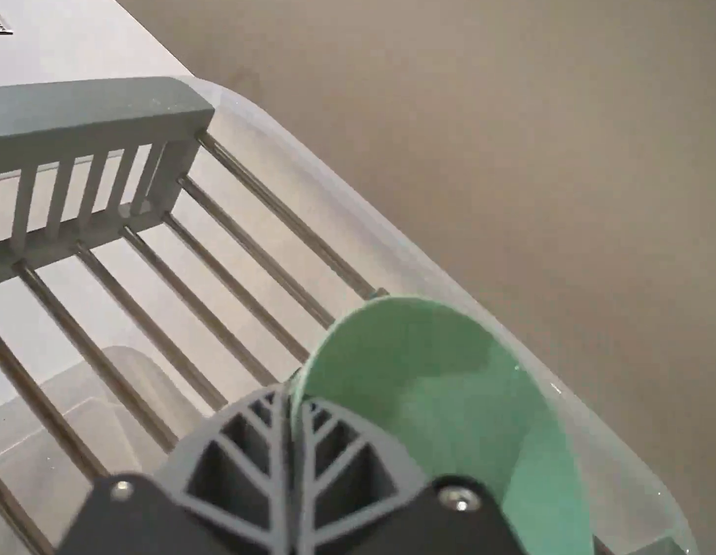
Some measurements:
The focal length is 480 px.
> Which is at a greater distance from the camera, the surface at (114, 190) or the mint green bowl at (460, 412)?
The surface at (114, 190)
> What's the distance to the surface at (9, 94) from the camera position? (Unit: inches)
6.6 in
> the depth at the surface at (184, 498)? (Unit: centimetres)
7.5 cm
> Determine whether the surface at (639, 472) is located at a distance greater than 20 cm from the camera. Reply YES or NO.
YES
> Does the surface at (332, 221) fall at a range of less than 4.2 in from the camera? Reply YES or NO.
NO
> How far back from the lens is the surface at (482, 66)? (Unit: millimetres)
806 mm
